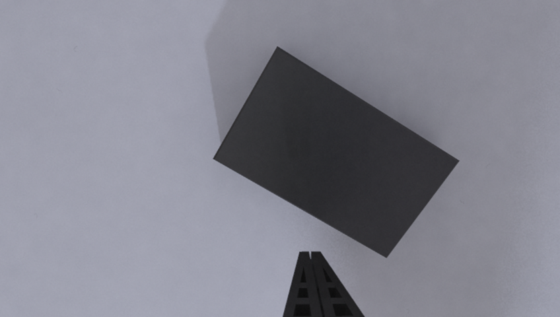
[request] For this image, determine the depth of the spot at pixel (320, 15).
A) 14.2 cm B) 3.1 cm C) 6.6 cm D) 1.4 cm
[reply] A)
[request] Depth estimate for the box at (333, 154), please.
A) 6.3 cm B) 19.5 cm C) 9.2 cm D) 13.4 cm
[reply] D)
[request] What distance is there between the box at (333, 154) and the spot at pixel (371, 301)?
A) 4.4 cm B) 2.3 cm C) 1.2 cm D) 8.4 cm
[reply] D)
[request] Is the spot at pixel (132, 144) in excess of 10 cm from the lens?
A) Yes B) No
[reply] A)
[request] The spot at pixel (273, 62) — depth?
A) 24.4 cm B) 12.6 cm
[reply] B)
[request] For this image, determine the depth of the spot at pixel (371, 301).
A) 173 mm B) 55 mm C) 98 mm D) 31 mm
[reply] A)
